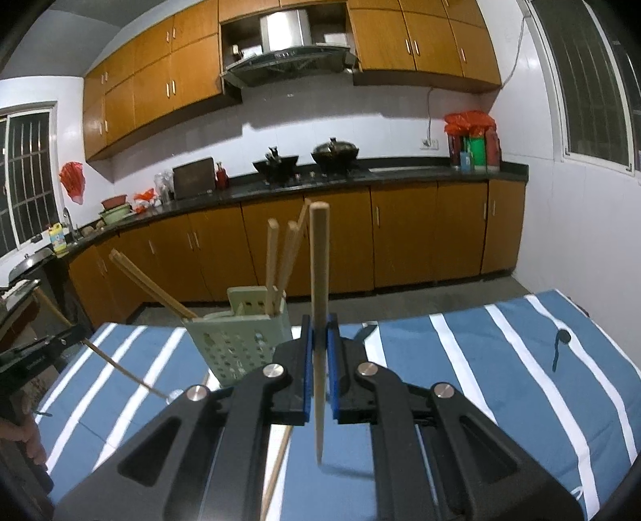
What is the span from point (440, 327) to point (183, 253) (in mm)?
1631

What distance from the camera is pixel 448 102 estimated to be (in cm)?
154.1

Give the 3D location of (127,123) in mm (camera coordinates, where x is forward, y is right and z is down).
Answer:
(1312, -1556, -1113)

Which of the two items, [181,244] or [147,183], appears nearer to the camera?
[181,244]

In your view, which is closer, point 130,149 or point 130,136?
point 130,136

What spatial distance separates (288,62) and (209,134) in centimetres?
91.0

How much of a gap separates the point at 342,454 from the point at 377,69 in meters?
1.796

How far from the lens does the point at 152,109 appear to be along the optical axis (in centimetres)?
128.4

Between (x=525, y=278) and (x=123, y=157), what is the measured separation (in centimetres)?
376.5

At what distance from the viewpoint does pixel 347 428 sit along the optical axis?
10.12 inches

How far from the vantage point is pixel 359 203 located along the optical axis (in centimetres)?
137.4

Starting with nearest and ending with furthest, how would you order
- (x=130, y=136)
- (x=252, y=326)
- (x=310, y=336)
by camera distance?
(x=310, y=336) < (x=252, y=326) < (x=130, y=136)

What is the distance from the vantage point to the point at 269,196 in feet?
4.488

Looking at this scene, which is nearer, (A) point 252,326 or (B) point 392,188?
(A) point 252,326

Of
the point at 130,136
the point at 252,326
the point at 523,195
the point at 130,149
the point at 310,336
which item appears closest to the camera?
the point at 310,336

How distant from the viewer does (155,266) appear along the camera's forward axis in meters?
1.585

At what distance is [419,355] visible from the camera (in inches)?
13.94

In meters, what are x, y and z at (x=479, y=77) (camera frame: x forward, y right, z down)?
(1.131, 1.150, -1.319)

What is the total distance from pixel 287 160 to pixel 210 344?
1.394m

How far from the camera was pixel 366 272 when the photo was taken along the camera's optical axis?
156.1 centimetres

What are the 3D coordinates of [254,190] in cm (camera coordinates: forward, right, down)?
(145.9, -40.5, -43.2)

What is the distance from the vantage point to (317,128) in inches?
67.22

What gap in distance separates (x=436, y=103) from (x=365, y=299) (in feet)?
5.475
